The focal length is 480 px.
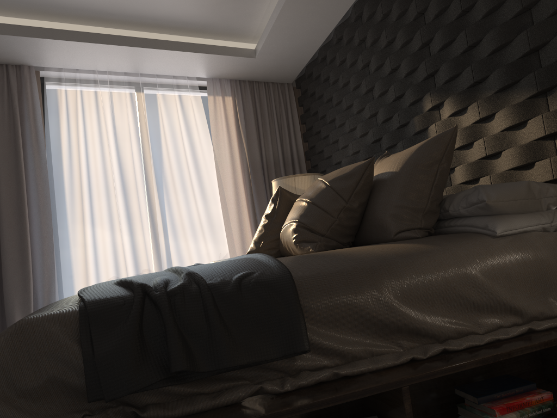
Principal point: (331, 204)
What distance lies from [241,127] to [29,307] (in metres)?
2.45

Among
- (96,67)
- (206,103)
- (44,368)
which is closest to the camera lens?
(44,368)

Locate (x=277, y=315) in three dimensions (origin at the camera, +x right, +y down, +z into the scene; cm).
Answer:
(-15, 31, 133)

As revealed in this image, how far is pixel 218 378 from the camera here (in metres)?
1.28

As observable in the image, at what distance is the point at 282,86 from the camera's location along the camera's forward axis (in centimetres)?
530

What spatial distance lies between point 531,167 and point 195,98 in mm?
3549

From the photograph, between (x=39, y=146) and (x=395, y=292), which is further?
(x=39, y=146)

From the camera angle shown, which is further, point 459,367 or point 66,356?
point 459,367

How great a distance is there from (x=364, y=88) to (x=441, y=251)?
2324 millimetres

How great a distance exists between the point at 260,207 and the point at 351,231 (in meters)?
2.78

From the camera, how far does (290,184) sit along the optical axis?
147 inches

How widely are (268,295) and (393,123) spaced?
7.57 ft

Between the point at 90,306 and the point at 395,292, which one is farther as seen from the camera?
the point at 395,292

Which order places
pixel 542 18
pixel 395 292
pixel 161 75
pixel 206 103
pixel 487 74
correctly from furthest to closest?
pixel 206 103, pixel 161 75, pixel 487 74, pixel 542 18, pixel 395 292

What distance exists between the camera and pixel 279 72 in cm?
496

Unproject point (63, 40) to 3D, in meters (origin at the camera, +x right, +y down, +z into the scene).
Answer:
(-2.07, -1.27, 3.71)

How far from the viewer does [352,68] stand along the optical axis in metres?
3.95

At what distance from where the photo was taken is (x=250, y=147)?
16.3 ft

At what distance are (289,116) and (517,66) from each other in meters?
3.27

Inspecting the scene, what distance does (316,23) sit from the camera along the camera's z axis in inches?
157

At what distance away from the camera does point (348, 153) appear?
4177mm

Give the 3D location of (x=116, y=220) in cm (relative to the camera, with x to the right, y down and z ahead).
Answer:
(-188, 14, 420)

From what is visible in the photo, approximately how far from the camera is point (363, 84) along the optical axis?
12.3 feet
